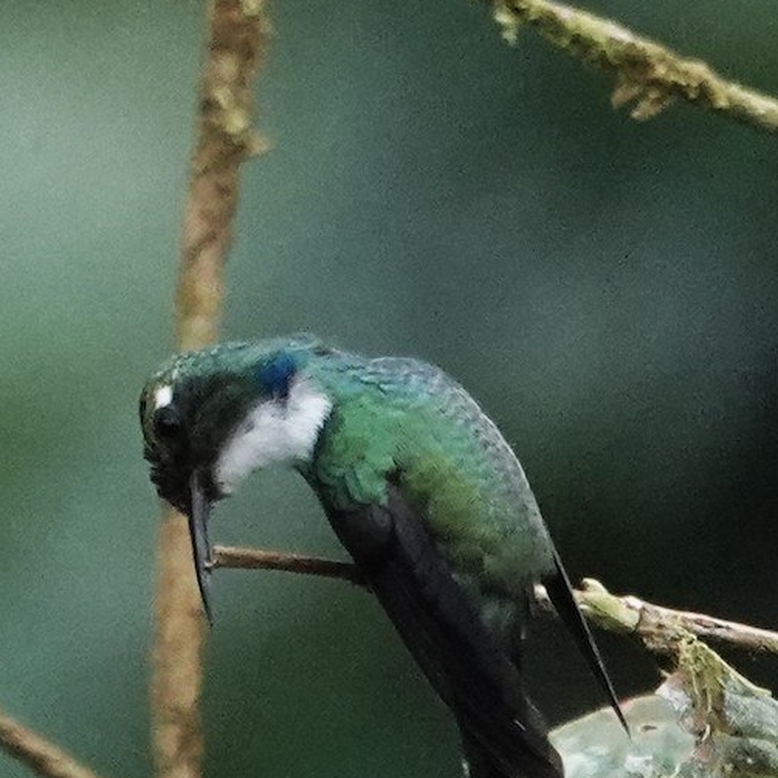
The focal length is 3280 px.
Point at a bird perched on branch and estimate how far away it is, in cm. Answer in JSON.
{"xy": [388, 519], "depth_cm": 39.9}
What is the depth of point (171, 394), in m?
0.418
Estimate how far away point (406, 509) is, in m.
0.401
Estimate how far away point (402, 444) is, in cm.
40.8
